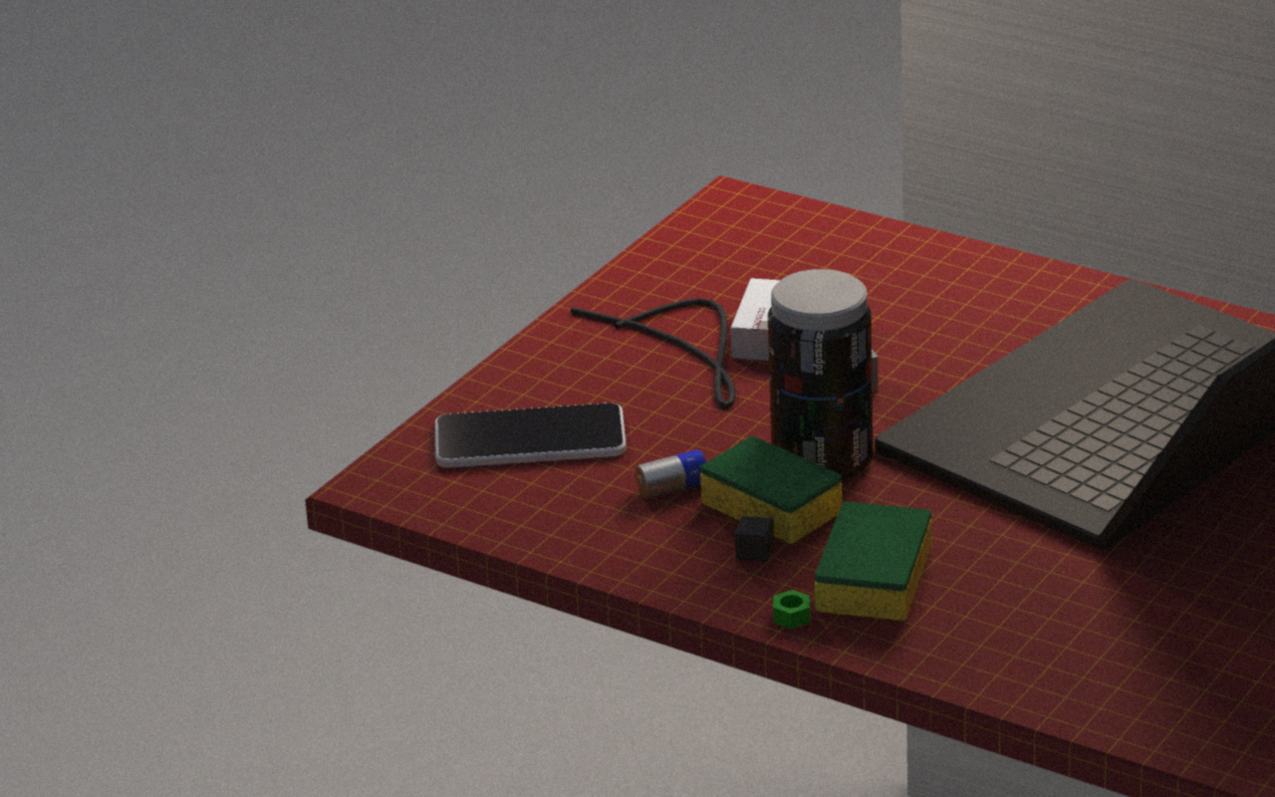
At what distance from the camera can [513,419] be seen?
2.83 meters

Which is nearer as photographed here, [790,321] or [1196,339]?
[790,321]

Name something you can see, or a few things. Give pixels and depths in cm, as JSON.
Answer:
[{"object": "phone", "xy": [529, 435], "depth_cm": 281.3}, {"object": "laptop", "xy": [1101, 414], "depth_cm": 279.3}]

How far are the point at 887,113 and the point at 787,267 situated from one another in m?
2.30

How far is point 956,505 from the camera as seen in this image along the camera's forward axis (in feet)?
8.91

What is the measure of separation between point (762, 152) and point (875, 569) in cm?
267.1

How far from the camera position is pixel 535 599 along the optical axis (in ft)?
8.79

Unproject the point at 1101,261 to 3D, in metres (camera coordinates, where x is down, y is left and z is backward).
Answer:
(-0.129, -0.437, -3.445)

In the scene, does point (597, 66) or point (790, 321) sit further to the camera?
point (597, 66)

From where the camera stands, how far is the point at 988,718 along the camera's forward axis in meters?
2.49

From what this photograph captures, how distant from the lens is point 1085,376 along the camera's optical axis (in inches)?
112.04

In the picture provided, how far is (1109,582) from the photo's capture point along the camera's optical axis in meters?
2.62

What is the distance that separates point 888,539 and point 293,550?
6.076 ft

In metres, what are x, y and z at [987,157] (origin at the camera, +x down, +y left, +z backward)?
(-0.228, -0.331, -3.462)

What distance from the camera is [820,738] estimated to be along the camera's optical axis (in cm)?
400.3

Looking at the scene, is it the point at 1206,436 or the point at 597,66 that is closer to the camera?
the point at 1206,436

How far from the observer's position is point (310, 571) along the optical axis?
4.33 metres
